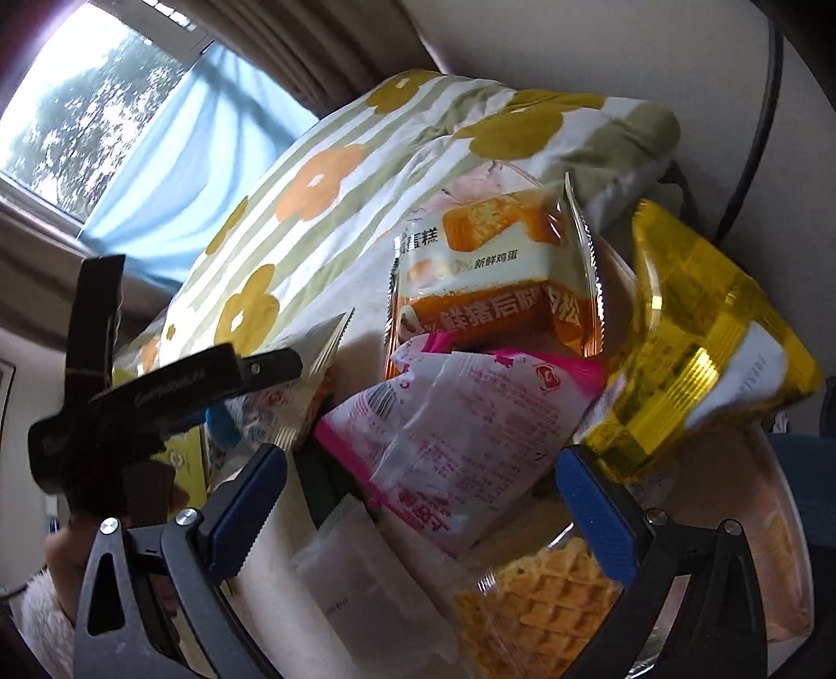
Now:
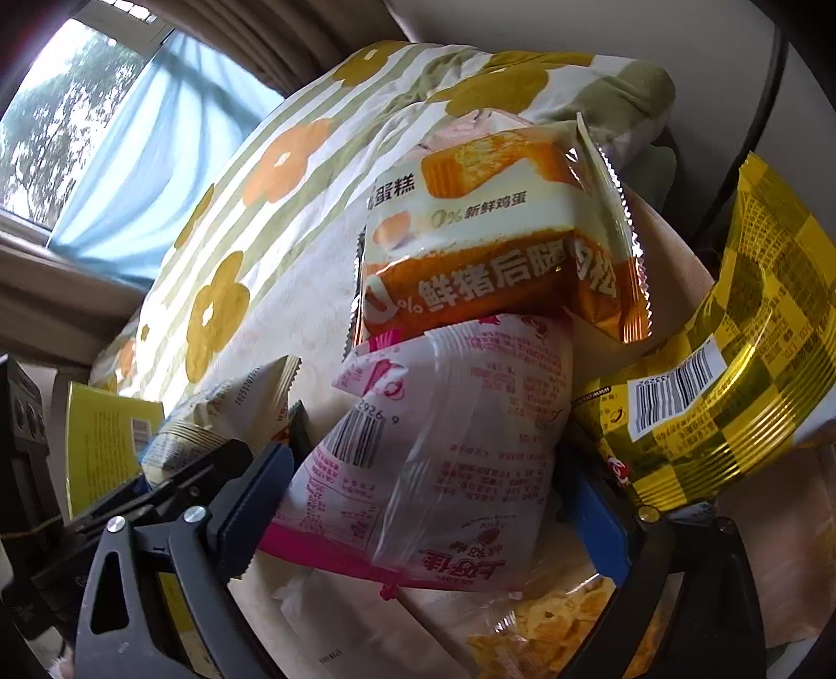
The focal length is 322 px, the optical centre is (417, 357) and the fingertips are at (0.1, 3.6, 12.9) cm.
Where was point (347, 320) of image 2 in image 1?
[381, 336]
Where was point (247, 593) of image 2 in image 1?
[263, 564]
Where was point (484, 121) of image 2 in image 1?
[496, 173]
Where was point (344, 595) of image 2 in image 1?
[356, 548]
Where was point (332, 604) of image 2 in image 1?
[344, 559]
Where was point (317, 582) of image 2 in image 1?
[333, 541]
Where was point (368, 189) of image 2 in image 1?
[398, 222]
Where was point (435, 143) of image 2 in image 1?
[456, 190]
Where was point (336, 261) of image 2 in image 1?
[369, 284]
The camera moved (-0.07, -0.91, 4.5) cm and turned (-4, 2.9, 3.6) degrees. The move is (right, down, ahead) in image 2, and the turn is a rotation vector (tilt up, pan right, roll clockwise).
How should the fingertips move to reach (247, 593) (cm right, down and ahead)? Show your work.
Same point in image 1: (263, 564)
Lens distortion: too large to triangulate
Depth: about 17.0 cm
Right of the camera: about -13.0 cm
Down from the camera: about 18.0 cm
Offset = (right, down, depth) - fingertips = (-13.0, 18.0, 17.0) - (0.1, 3.6, 12.9) = (-13.1, 14.4, 4.1) cm
Would closing now pinch that exact spot? no
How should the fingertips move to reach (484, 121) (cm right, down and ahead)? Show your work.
Same point in image 1: (496, 173)
Lens distortion: too large to triangulate
Depth: about 15.4 cm
Right of the camera: about 4.1 cm
Down from the camera: about -14.4 cm
Offset = (right, down, depth) - fingertips = (4.1, -14.4, 15.4) - (0.1, 3.6, 12.9) = (4.0, -18.0, 2.5) cm
Would closing now pinch that exact spot? no
